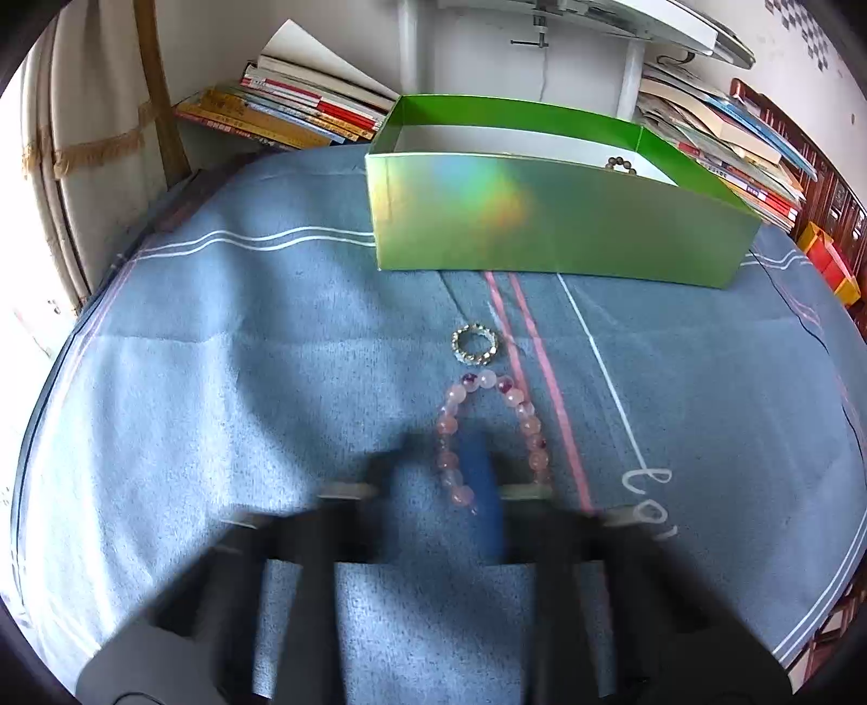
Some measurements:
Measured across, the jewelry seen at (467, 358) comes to 2.2 centimetres.
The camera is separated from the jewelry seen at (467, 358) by 15.2 centimetres.
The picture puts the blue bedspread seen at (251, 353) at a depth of 15.1 centimetres.
